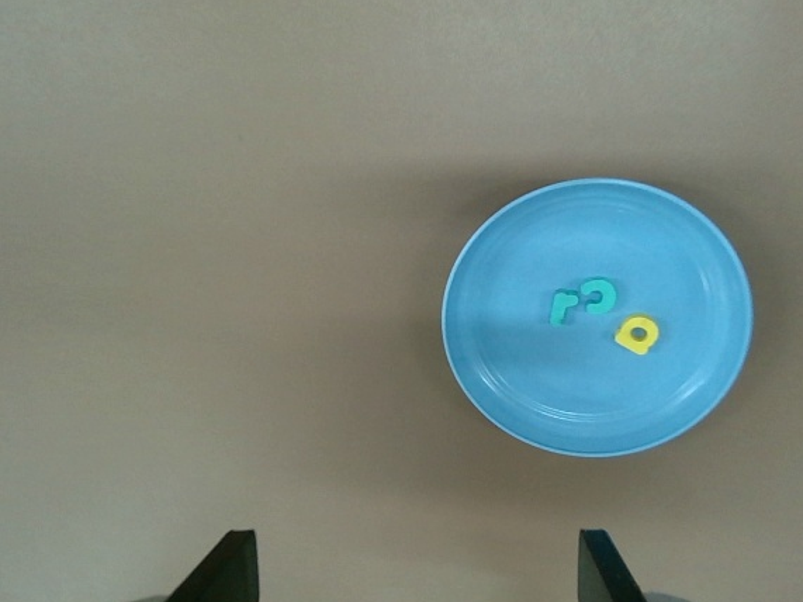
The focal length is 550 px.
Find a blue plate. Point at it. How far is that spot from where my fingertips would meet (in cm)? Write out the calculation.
Where the fingertips would meet: pixel (420, 541), depth ~ 16.4 cm
Blue plate: pixel (542, 364), depth ~ 39.2 cm
Forward = object depth - fingertip depth = 39.2 - 16.4 = 22.8 cm
Right of the fingertips ~ 7.3 cm
Down from the fingertips ~ -4.1 cm
Distance = sqrt(forward**2 + right**2 + down**2) = sqrt(22.8**2 + 7.3**2 + (-4.1)**2) = 24.3 cm
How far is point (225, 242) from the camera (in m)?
0.405
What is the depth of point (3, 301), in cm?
46.7
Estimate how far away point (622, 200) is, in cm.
33.3
